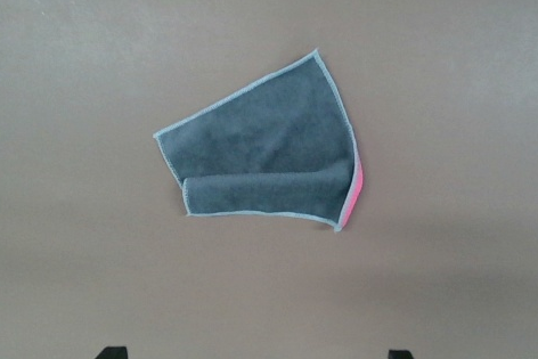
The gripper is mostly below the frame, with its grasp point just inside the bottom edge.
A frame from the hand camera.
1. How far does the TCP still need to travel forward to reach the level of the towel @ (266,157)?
16.4 inches
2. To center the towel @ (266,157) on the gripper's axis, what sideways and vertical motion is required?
left 0.7 inches, up 2.5 inches
